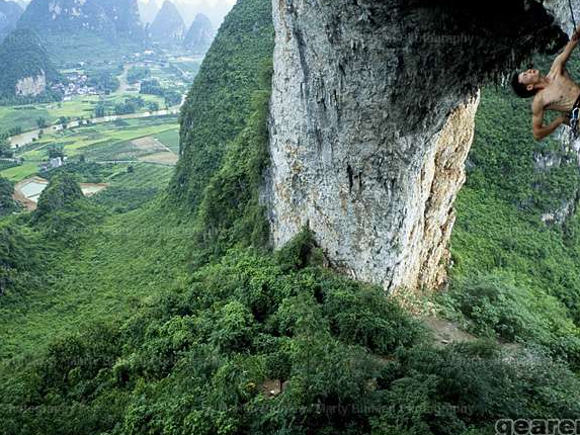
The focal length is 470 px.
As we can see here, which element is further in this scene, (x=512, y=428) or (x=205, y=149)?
(x=205, y=149)

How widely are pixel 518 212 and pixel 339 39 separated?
12509 millimetres

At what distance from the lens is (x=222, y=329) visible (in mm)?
8368

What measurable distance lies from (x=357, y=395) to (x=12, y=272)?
732 inches

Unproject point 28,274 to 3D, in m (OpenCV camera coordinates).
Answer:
(-10.78, 2.33, 20.70)

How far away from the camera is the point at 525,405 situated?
648 centimetres

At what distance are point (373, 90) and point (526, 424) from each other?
5.66 metres

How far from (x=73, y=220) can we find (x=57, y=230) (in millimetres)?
1193

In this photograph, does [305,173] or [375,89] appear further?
[305,173]

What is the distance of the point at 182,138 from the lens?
27.6 m

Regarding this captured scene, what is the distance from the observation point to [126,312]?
11.7 meters

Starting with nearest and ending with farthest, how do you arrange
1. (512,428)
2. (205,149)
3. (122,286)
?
1. (512,428)
2. (122,286)
3. (205,149)

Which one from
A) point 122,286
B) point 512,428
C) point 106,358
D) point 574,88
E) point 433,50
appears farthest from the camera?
point 122,286

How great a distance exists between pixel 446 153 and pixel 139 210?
69.9 feet

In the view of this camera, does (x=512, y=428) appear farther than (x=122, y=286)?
No

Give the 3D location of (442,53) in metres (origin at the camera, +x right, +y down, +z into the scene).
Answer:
(2.51, -2.70, 7.35)

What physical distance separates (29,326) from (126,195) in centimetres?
2003

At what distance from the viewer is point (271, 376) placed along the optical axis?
7086 mm

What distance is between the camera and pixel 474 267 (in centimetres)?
1373

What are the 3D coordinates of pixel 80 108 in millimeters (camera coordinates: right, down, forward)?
(-31792, -16774, 73910)

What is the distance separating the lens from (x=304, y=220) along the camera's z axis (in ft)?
35.5

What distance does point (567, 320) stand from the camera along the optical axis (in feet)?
41.9

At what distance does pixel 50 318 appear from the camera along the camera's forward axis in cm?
1804
